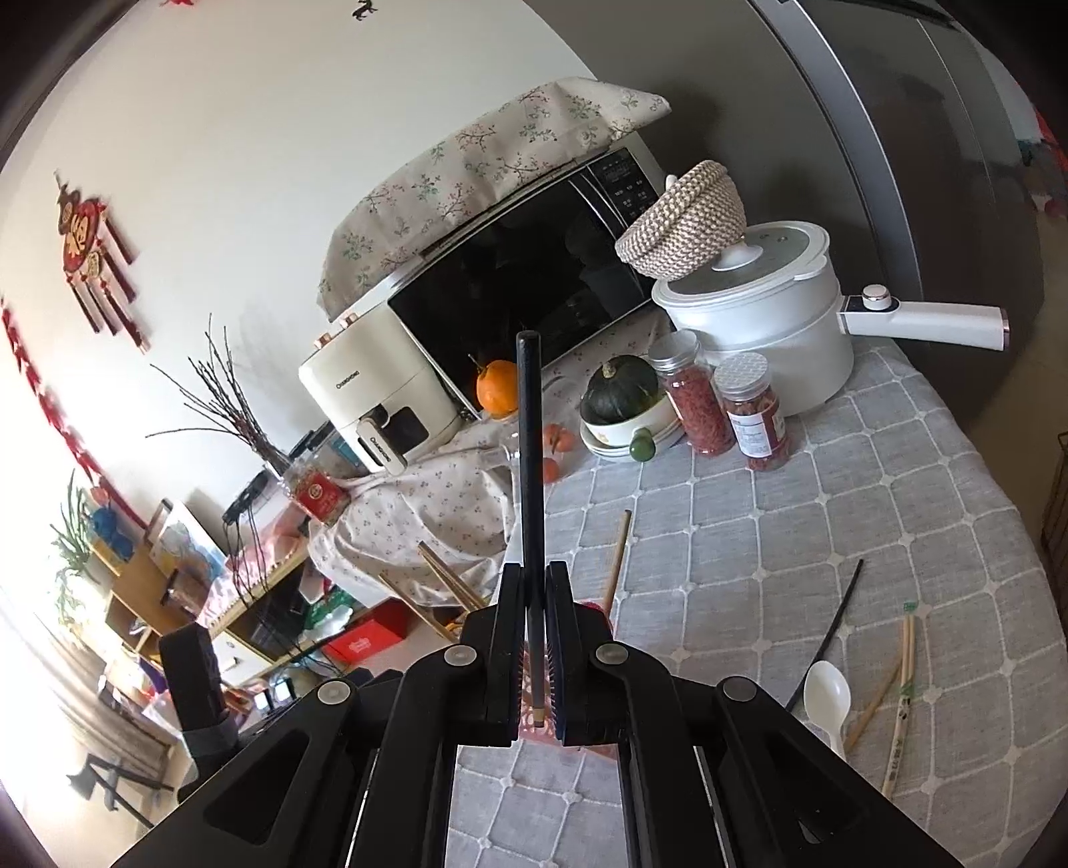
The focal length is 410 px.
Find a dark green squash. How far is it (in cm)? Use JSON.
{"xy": [625, 387], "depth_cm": 50.5}
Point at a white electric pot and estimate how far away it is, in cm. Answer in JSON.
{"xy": [769, 296], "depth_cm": 32.0}
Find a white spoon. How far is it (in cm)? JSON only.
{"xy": [828, 697], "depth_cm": 20.5}
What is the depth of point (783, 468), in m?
0.383
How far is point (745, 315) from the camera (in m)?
0.345
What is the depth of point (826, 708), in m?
0.202
